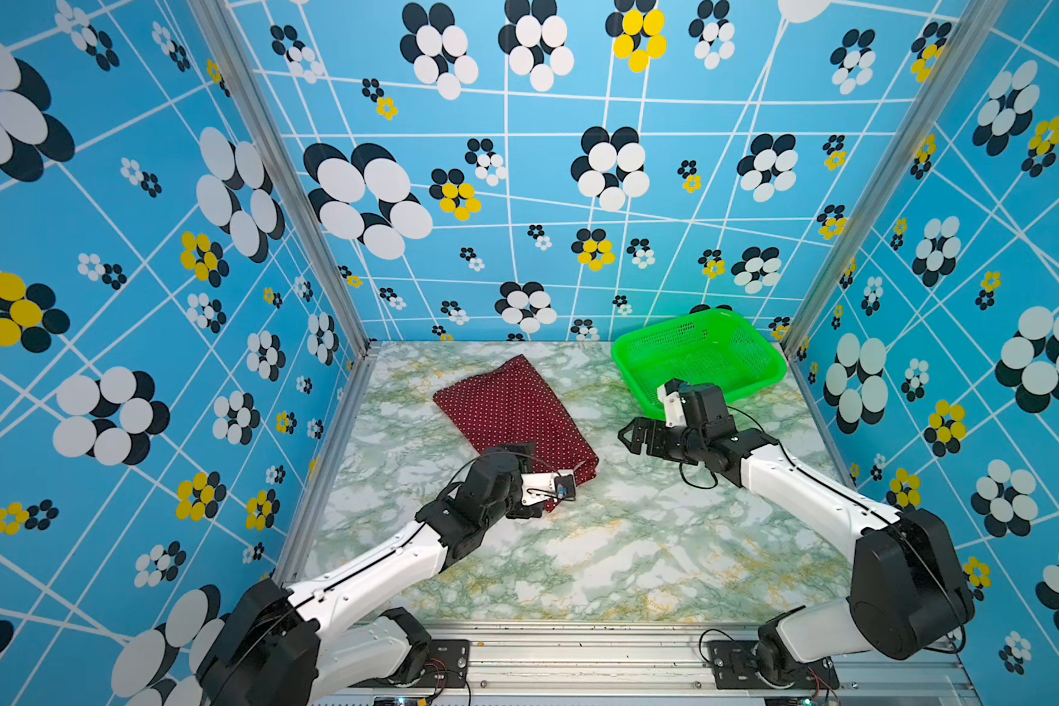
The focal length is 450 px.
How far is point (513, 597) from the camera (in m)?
0.824
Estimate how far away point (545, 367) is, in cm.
118.2
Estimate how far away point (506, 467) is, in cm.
63.3
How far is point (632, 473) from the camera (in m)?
0.991
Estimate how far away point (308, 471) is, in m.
1.026
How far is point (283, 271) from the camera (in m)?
0.919
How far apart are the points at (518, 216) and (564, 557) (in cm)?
72.4
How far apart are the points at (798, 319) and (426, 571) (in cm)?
108.6
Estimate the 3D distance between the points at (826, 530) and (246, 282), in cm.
98.3
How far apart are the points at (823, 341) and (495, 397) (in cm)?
83.7
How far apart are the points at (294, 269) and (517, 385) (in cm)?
55.6
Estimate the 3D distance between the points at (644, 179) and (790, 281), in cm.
46.9
